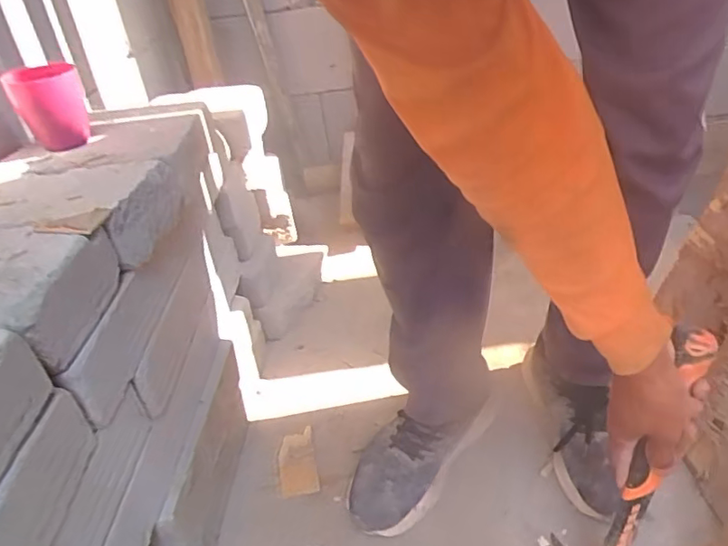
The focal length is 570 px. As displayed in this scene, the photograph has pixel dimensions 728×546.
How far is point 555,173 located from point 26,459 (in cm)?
43.2

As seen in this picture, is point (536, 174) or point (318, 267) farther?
point (318, 267)

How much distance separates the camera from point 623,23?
48.2cm

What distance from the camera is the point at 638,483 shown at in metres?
0.529

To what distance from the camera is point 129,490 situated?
1.899 ft

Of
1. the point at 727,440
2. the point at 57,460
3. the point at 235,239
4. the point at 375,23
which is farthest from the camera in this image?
the point at 235,239

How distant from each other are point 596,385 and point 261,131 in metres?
0.737

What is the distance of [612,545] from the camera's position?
566 millimetres

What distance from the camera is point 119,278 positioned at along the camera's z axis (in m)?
0.582

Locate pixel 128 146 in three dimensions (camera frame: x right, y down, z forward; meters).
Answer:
(-0.281, -0.152, 0.701)

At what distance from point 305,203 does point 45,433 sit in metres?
1.008

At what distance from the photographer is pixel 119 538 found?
0.553m

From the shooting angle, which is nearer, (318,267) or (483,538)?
(483,538)

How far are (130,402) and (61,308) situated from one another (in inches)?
5.42

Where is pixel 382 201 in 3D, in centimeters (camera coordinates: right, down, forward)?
(1.8, -6.9, 54.4)

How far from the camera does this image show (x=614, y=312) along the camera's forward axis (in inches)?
17.04

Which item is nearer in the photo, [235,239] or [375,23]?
[375,23]

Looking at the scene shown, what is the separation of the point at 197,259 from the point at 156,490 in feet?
0.990

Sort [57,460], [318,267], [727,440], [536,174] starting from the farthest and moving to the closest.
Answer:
[318,267] → [727,440] → [57,460] → [536,174]

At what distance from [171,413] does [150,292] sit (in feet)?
0.465

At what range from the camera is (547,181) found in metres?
0.395

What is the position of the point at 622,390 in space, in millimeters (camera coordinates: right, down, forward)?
(226, 102, 479)

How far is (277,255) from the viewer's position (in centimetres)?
109.0
